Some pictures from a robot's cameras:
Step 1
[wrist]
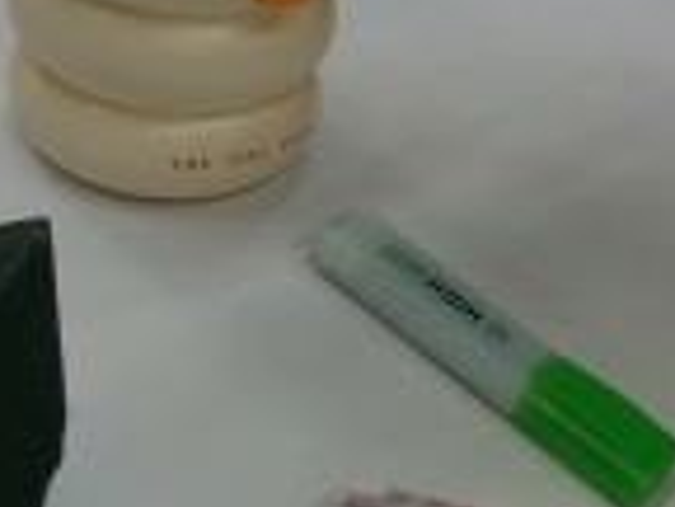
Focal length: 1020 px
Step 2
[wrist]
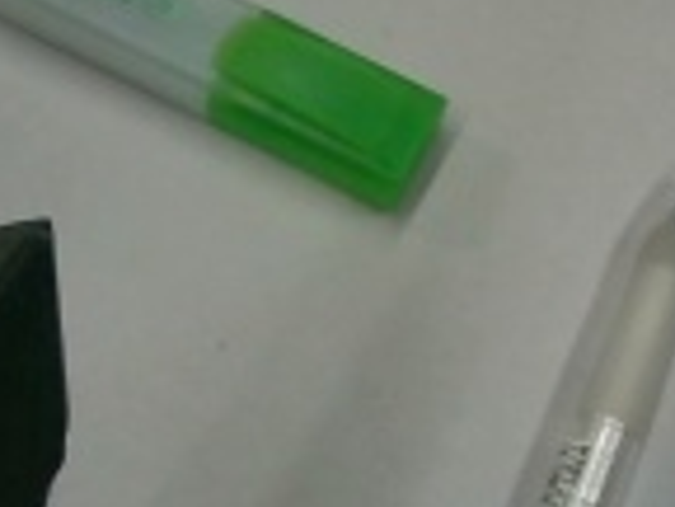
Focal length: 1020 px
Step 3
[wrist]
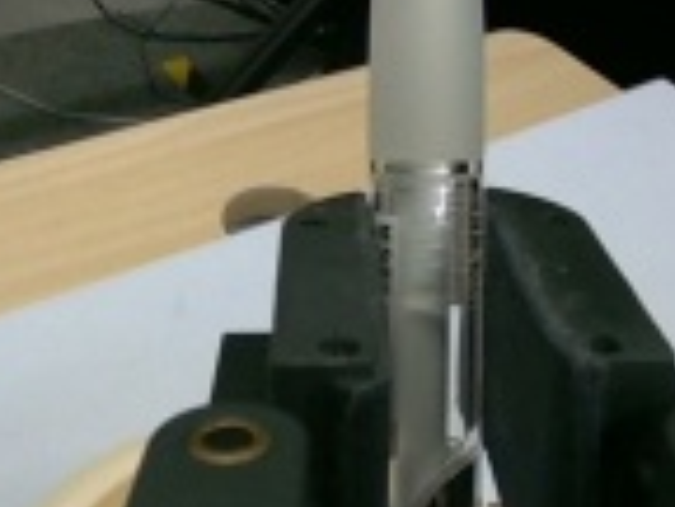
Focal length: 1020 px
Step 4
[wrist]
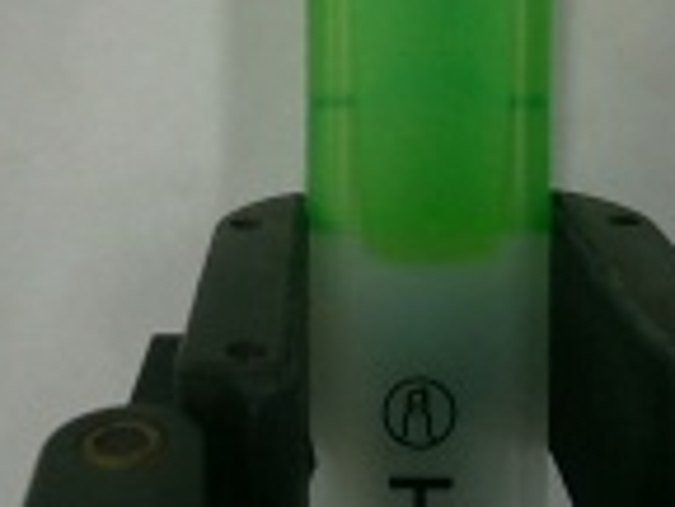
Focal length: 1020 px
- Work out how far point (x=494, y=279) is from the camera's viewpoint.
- Looks like 3.4 in.
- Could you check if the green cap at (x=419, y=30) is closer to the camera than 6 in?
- yes
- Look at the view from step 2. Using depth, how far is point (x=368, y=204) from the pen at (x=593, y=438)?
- Straight line: 2.3 in.
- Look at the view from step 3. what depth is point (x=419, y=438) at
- It's roughly 3.5 in from the lens.
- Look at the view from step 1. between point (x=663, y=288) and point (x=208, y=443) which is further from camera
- The farther one is point (x=663, y=288).
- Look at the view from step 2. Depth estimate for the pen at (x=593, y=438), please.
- It's about 7.1 in away.
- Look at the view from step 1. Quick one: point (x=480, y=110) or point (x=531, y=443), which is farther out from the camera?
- Point (x=480, y=110) is further away.
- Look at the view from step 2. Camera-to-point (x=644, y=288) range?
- 7.5 in, roughly.
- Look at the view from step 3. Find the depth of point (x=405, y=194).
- The depth is 3.4 in.
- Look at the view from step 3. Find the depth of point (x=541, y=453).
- Roughly 3.1 in.
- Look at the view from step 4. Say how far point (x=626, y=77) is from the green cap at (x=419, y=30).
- Just about 1.6 in.
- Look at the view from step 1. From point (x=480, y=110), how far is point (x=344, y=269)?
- The distance is about 5.2 in.
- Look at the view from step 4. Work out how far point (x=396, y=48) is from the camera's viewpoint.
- I'd say 3.3 in.
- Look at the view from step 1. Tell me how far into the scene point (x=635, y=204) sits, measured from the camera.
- Its depth is about 14.5 in.
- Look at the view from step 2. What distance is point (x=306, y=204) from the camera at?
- Depth: 7.6 in.
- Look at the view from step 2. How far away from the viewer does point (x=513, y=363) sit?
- I'd say 7.2 in.
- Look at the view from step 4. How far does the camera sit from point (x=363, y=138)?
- 3.4 in.
